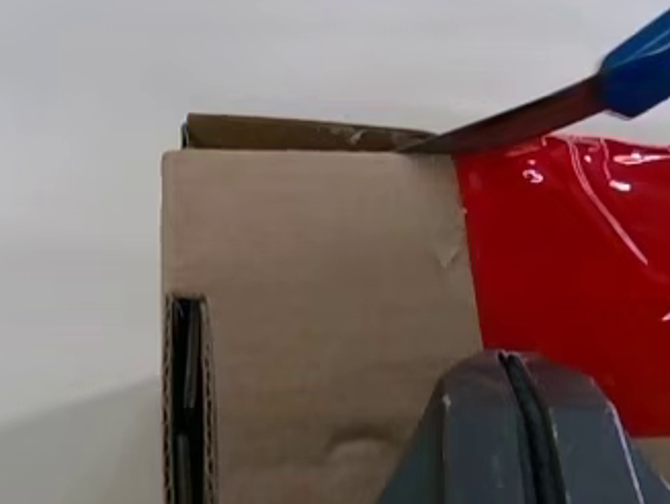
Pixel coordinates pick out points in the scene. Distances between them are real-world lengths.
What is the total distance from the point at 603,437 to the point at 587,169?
6.6 centimetres

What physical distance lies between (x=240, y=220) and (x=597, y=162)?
0.057 m

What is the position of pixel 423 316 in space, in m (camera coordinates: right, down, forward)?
(0.012, 0.009, 0.108)

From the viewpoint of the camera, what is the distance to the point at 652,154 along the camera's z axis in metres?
0.130

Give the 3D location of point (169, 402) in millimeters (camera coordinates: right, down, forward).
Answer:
(-20, 18, 99)

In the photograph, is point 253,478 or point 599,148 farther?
point 599,148

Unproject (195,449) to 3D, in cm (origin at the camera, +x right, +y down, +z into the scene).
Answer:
(-1.6, 2.3, 9.3)

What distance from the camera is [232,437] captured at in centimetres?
9.4

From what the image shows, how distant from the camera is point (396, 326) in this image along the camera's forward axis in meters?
0.106

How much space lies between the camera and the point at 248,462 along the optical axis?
92 mm

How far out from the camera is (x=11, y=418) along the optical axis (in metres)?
0.148

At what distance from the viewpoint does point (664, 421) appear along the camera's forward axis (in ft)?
0.328

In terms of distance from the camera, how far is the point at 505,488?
0.064 m

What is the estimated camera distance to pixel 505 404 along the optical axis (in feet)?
0.251

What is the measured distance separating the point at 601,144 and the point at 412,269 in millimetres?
42

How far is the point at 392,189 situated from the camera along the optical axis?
12.1 cm

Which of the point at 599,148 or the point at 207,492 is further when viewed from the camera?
the point at 599,148

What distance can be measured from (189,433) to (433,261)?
1.62 inches

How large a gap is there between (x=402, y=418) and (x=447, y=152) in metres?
0.048
